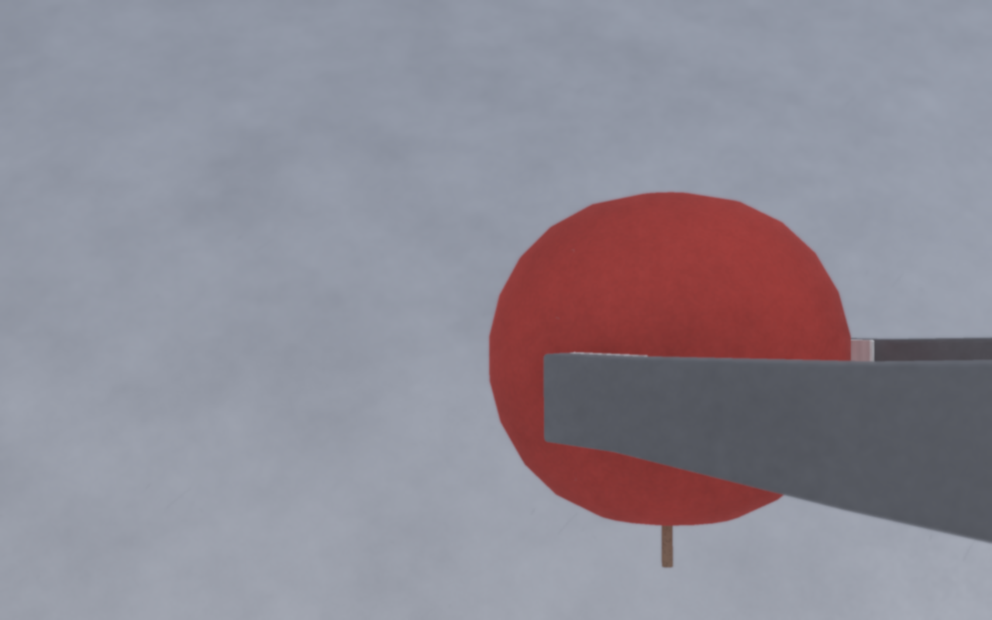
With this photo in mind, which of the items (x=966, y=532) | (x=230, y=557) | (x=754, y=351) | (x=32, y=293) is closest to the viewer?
(x=966, y=532)

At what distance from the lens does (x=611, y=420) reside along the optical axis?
7.81 inches

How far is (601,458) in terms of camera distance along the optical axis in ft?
0.731

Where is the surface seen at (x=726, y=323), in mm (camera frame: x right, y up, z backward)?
(43, -3, -215)

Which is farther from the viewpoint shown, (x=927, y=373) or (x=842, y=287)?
(x=842, y=287)

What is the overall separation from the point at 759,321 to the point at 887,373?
2.81 inches

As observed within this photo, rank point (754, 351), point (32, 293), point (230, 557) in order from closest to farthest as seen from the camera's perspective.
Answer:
point (754, 351) < point (230, 557) < point (32, 293)

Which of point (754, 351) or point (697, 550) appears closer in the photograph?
point (754, 351)

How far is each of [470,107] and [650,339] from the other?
1.877 feet

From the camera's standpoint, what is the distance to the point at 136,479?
0.540m

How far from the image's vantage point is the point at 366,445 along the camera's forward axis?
0.556 meters

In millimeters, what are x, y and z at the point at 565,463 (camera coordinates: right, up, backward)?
(14, -31, -229)

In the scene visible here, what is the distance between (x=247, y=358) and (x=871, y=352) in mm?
401

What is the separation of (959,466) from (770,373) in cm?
3.2

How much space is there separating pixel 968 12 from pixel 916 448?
82.1 cm

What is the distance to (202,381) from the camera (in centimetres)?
58.5

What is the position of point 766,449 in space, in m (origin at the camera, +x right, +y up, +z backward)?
(0.039, -0.020, -0.164)

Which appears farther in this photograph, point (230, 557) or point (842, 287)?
point (842, 287)

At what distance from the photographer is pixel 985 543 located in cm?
51.8

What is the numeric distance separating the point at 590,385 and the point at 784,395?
0.049 metres

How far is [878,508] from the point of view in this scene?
0.482 feet

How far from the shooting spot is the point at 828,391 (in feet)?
0.502

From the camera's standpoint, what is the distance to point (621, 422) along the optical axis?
7.71 inches
